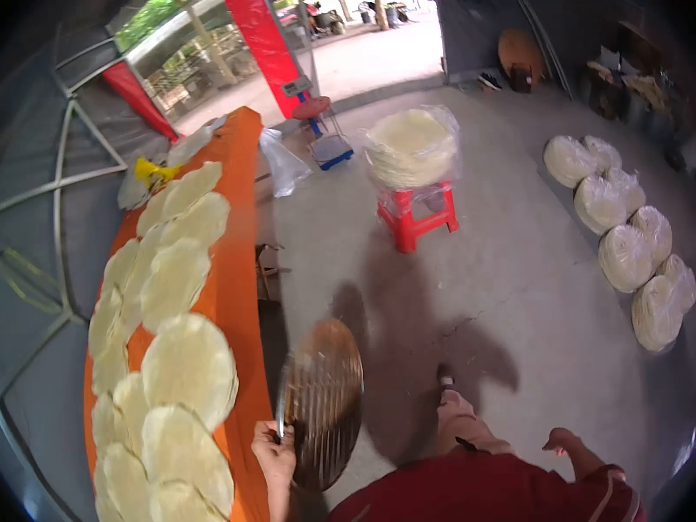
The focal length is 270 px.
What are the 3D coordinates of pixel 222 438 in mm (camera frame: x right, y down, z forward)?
(-294, 411, 470)

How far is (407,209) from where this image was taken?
4.120 ft

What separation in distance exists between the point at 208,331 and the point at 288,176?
1520 mm

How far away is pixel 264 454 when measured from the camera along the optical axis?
28.9 cm

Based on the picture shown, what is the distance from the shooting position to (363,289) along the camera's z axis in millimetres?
1378

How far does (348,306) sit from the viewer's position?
1303mm

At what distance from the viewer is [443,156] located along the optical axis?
0.978 m

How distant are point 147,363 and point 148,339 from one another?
0.277ft

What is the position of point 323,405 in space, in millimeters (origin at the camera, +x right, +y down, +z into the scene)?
(-49, 282, 468)

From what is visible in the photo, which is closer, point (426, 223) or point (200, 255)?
point (200, 255)

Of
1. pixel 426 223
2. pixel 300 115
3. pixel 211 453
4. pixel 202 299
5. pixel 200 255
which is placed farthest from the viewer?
pixel 300 115

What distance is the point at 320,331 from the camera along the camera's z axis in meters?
0.509

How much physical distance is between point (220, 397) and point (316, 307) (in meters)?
0.885

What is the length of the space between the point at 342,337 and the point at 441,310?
770 millimetres

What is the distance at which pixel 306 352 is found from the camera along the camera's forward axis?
459 millimetres

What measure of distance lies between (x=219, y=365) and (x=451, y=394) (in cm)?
82.0

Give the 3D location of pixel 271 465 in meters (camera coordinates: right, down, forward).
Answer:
(-0.106, 0.280, 0.276)

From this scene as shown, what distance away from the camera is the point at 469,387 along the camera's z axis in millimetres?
979

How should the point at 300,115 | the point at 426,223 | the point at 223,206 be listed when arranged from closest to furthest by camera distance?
the point at 223,206 → the point at 426,223 → the point at 300,115

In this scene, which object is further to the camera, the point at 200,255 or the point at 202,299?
the point at 200,255

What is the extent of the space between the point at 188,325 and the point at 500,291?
1320 millimetres

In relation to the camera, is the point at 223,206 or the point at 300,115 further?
the point at 300,115

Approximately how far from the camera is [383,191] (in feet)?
4.214
